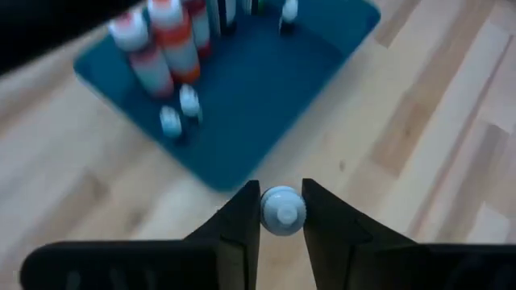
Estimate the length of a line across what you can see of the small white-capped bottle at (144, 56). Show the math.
Real size ≈ 2.9 cm
Endpoints: (130, 64), (159, 49)
Size in the image = √((159 - 130)² + (64 - 49)²) = 33 px
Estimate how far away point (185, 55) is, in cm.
25.5
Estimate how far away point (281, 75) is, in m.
0.31
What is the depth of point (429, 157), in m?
0.29
